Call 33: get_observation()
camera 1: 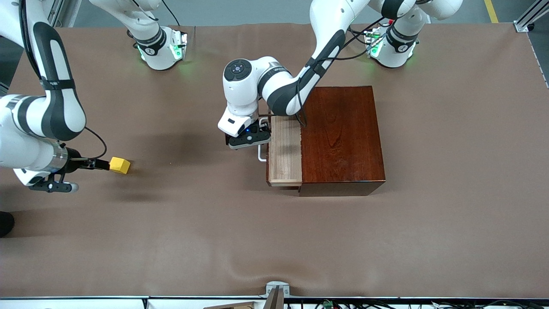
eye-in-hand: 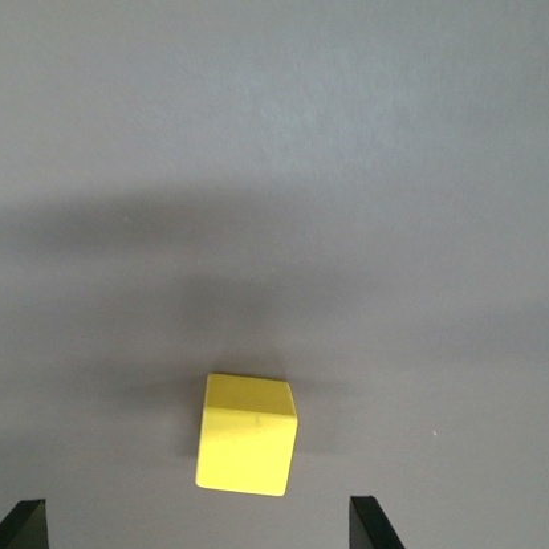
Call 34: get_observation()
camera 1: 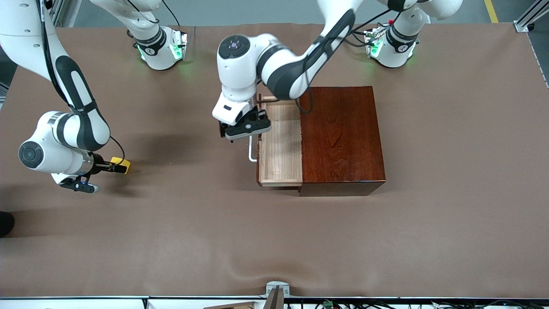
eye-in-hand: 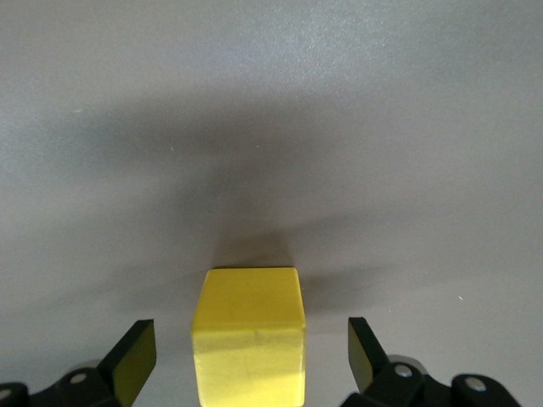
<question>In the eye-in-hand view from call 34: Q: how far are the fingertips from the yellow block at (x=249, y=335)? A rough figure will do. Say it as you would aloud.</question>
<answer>Twenty-six millimetres.</answer>
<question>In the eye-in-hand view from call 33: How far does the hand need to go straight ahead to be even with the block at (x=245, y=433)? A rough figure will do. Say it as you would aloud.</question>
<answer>One hundred two millimetres.</answer>
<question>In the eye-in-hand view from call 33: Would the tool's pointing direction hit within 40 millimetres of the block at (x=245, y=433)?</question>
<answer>Yes.</answer>
